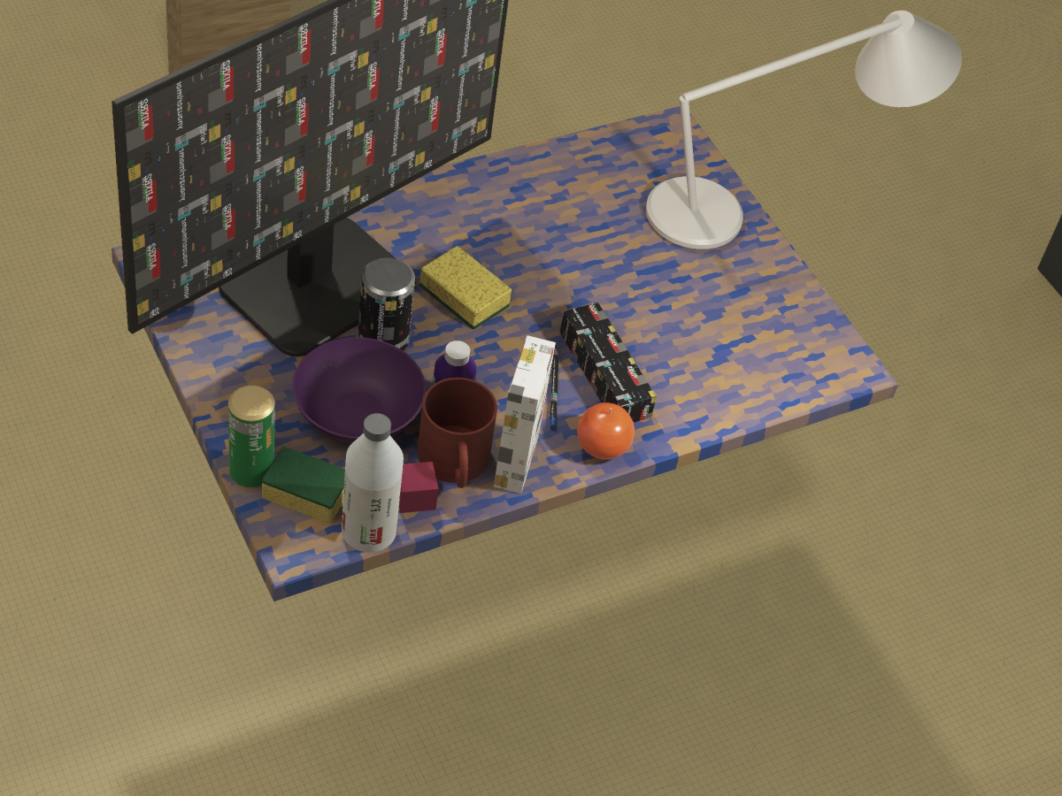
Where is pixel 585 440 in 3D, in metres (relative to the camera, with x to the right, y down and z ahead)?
(0.067, 0.051, 2.330)

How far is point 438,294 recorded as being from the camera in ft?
8.189

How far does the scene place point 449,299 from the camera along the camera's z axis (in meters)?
2.483

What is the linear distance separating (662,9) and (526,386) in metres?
2.235

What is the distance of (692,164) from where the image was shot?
101.11 inches

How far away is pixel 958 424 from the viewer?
138.88 inches

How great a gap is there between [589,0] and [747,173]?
0.612 meters

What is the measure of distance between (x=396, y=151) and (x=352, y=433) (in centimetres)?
37.0

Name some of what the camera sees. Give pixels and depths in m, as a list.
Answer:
- mug [457, 416]: 2.352 m
- pen [554, 389]: 2.418 m

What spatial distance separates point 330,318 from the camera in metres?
2.451

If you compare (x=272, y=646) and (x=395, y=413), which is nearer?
(x=395, y=413)

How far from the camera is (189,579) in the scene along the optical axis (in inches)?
122.70

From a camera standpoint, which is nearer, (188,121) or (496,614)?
(188,121)

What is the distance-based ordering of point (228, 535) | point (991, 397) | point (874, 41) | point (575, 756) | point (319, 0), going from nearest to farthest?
point (874, 41), point (575, 756), point (228, 535), point (991, 397), point (319, 0)

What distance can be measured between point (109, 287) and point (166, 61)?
0.650m

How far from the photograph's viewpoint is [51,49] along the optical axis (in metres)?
3.920

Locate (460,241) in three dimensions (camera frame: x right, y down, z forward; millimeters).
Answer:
(-95, -212, 2582)

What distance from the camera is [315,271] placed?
2.481 metres
